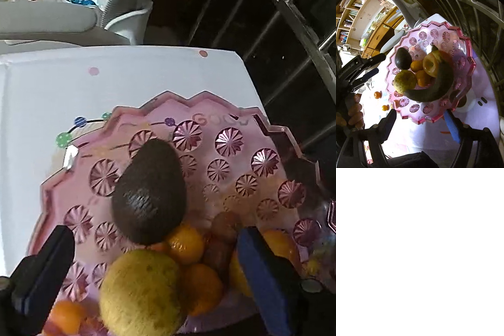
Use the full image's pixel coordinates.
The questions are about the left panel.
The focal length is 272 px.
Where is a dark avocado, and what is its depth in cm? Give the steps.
Location: (150, 193)
Endpoints: (125, 237), (178, 157)
Apparent size = sqrt((178 - 125)^2 + (237 - 157)^2) = 96 px
Actual size ≈ 7.1 cm
Depth = focal length * actual size / apparent size = 272 * 7.1 / 96 = 20.1 cm
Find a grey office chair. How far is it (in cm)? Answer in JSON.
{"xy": [31, 17], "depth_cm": 29.4}
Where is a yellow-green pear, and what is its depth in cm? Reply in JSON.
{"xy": [141, 296], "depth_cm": 15.2}
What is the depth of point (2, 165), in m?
0.23
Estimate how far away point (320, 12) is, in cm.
32.8
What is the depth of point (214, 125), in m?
0.24
